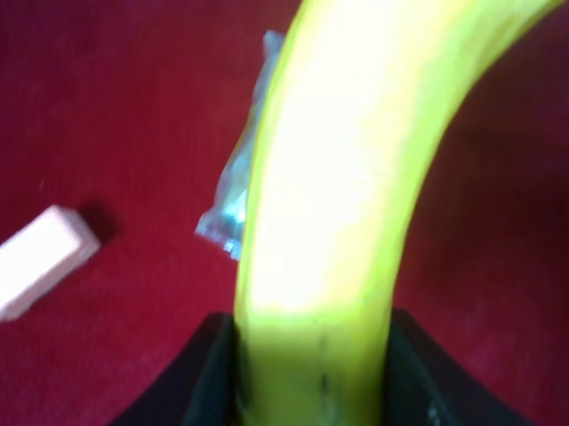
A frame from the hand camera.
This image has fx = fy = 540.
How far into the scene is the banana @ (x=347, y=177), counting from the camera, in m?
0.089m.
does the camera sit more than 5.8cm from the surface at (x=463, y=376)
Yes.
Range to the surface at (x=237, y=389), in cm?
10.5cm.
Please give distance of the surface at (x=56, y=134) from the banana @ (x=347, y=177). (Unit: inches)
11.3in.
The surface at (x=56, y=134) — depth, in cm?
33.2cm.
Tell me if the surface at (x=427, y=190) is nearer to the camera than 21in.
Yes.
